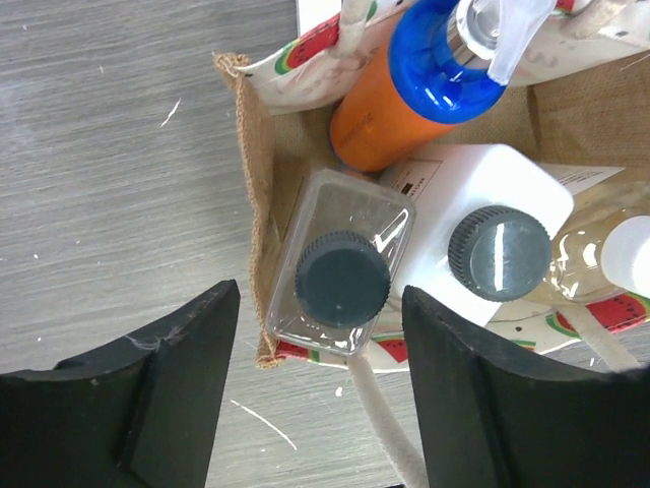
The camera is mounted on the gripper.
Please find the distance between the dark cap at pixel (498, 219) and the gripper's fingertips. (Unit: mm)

70 mm

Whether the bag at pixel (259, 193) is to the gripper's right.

No

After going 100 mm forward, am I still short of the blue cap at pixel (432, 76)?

No

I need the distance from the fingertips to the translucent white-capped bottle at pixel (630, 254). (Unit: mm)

120 mm

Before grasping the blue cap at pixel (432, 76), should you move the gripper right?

Yes

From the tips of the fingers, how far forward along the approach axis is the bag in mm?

45 mm

